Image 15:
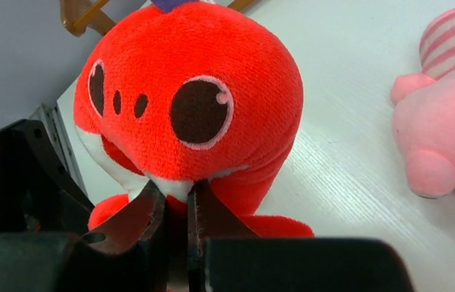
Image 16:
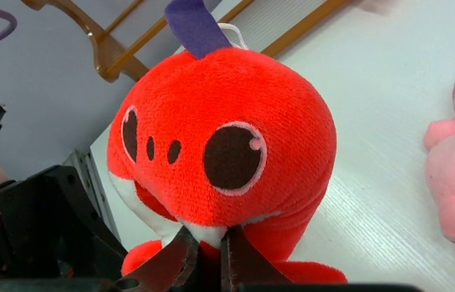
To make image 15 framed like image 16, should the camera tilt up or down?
up
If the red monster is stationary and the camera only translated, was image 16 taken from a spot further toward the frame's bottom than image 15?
no
